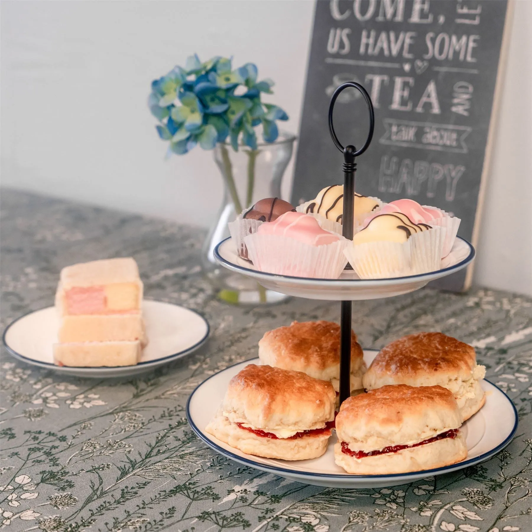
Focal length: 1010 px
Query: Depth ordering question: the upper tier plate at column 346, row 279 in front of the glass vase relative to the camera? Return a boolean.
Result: True
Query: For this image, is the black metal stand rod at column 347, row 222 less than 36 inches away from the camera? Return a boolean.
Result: True
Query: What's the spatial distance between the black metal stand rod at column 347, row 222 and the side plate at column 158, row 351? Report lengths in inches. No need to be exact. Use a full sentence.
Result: The estimated distance from the side plate at column 158, row 351 to the black metal stand rod at column 347, row 222 is 11 inches.
